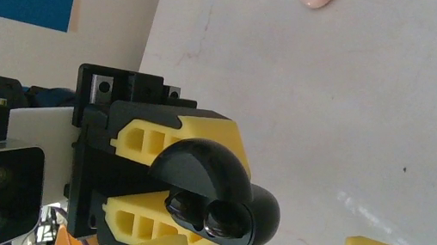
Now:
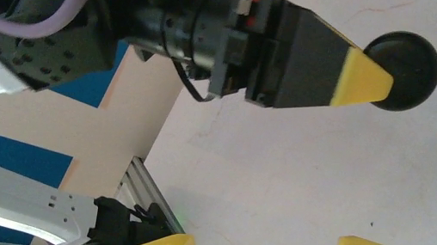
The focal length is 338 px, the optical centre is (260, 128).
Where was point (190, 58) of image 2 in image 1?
moved
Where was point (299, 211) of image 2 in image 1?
[314, 149]
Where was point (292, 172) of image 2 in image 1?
[303, 103]
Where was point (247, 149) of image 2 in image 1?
[245, 73]
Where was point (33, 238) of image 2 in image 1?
hidden
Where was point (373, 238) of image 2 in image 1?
[406, 186]
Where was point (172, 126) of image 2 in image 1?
[156, 45]
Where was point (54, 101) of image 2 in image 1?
[13, 31]
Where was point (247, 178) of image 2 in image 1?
[249, 108]
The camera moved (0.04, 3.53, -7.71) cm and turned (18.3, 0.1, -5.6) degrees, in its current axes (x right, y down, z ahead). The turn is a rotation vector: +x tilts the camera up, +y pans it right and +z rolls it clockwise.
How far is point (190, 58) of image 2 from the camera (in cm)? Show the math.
In image 1: it moved, so can't triangulate
Estimated depth ≈ 23.3 cm
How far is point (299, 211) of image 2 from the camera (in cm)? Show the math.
In image 1: (314, 149)
Lens distortion: small
Without the rotation = (314, 149) rotated by (-18.3, -0.1, 5.6) degrees = (310, 269)
Shift in y = 269 - 211 = 58 px
Pixels from centre = 269 - 128 = 141 px
Depth = (focal length * move down - pixels from centre * move ahead) / shift = (338 * 3.53 - 141 * (-7.71)) / 58 = (1193.14 - (-1087.11)) / 58 = 2280.25 / 58 = 39.3 cm
